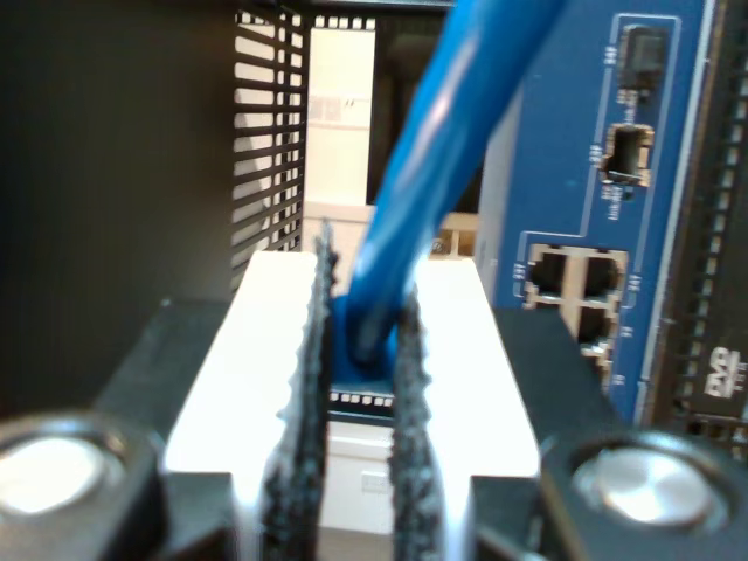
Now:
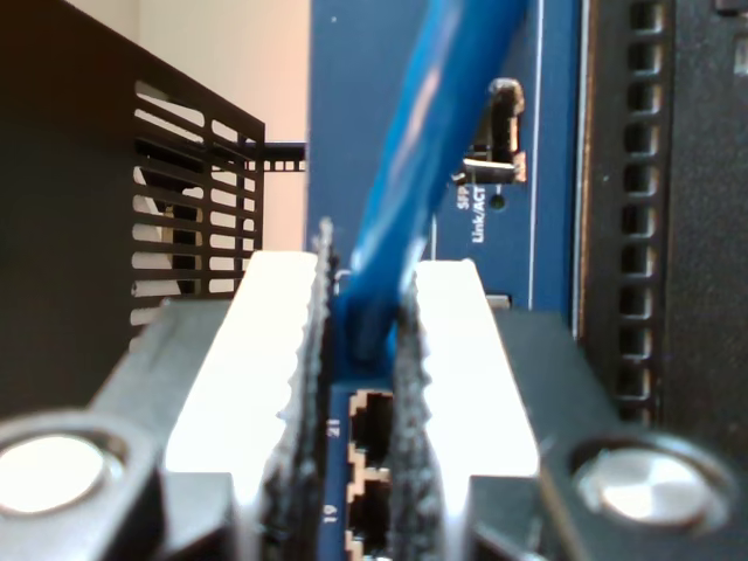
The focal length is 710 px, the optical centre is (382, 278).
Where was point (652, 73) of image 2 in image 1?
[735, 141]
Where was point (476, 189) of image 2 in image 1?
[616, 188]
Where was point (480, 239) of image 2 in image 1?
[615, 217]
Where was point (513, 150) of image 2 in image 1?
[643, 167]
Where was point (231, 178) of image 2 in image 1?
[285, 54]
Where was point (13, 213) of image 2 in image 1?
[172, 116]
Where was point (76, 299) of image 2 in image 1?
[204, 181]
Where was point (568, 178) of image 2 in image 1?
[672, 186]
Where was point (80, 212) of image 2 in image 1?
[206, 108]
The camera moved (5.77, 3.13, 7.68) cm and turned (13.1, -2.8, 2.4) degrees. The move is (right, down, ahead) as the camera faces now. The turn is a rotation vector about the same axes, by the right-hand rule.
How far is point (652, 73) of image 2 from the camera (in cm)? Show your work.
Same point in image 1: (735, 141)
Lens distortion: small
With the camera's turn undone = (735, 141) rotated by (-13.1, 2.8, -2.4) degrees = (769, 288)
Disparity in y = 288 − 73 = 215 px
Pixels from centre = 288 − 278 = 10 px
Depth = (focal length × move down − pixels from centre × move ahead) ÷ disparity = (710 × 3.13 − 10 × 7.68) ÷ 215 = (2222.3 − 76.8) ÷ 215 = 2145.5 ÷ 215 = 10.0 cm
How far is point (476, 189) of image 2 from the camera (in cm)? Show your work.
Same point in image 1: (616, 188)
Lens distortion: small
With the camera's turn undone = (616, 188) rotated by (-13.1, 2.8, -2.4) degrees = (654, 340)
Disparity in x = 654 − 476 = 178 px
Pixels from centre = 654 − 382 = 272 px
Depth = (focal length × move right − pixels from centre × move ahead) ÷ disparity = (710 × 5.77 − 272 × 7.68) ÷ 178 = (4096.7 − 2088.96) ÷ 178 = 2007.74 ÷ 178 = 11.3 cm
